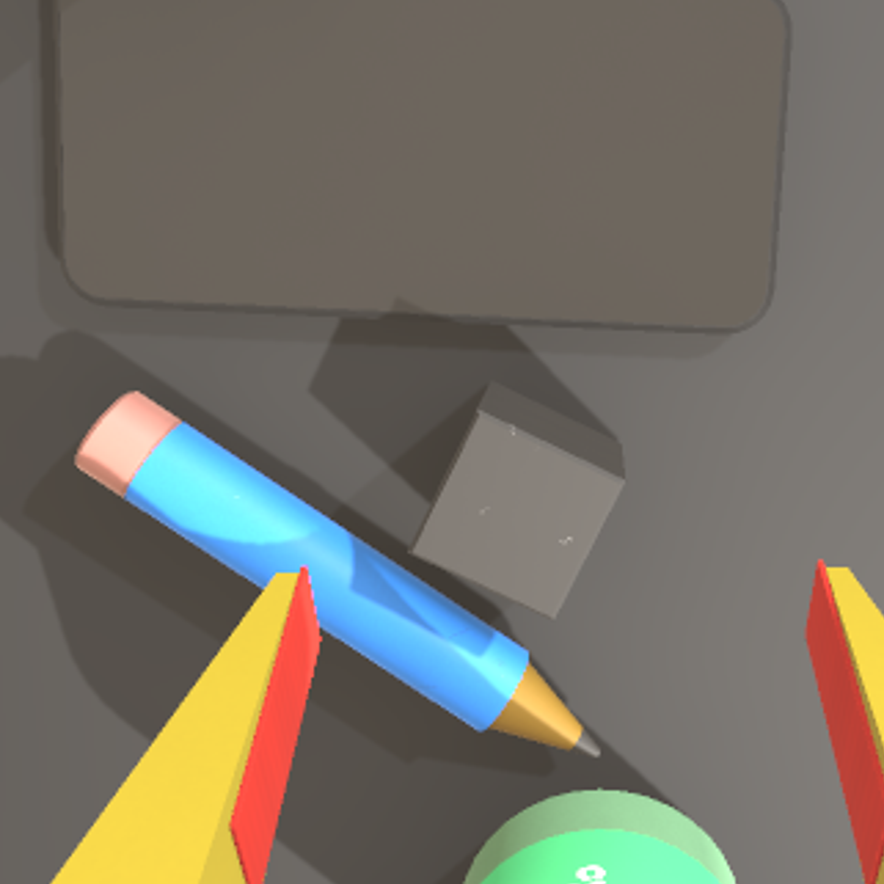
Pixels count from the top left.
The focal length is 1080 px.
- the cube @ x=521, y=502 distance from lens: 19.9 cm.
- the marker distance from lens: 21.5 cm.
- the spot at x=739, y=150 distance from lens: 21.3 cm.
